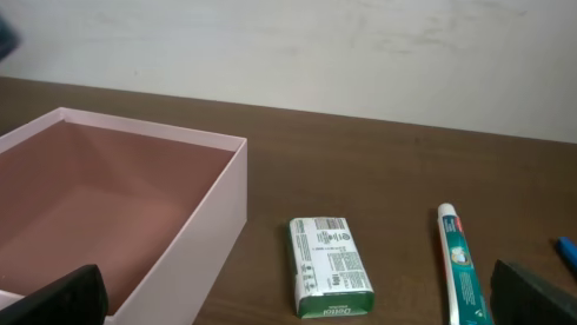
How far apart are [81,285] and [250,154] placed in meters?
0.413

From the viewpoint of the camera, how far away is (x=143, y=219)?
0.375m

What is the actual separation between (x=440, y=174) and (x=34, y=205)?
0.450 metres

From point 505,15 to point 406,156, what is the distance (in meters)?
0.241

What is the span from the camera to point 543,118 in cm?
58.4

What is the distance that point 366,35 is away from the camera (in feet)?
1.839

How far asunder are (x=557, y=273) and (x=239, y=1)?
513mm

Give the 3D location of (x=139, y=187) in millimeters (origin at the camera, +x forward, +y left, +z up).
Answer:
(399, 155, -26)

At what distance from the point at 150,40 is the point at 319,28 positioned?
27.6 centimetres

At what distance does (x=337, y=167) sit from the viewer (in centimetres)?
48.5

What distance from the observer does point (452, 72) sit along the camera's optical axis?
57.0 cm

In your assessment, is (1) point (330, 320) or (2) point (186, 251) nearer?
(2) point (186, 251)

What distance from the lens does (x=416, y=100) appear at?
23.60 inches

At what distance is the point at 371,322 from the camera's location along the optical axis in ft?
0.959

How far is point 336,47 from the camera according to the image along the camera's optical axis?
576mm

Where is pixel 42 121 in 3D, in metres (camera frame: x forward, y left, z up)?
(0.346, 0.225, 0.037)

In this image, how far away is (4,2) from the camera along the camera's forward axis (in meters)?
0.616

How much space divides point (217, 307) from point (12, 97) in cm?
55.1

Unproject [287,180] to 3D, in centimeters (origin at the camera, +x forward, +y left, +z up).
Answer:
(45.1, 0.1, -2.1)

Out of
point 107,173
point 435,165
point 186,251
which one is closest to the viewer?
point 186,251

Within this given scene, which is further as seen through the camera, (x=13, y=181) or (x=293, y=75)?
(x=293, y=75)

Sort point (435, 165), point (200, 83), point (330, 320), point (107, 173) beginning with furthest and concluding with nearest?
point (200, 83) → point (435, 165) → point (107, 173) → point (330, 320)

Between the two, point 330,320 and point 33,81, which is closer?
point 330,320
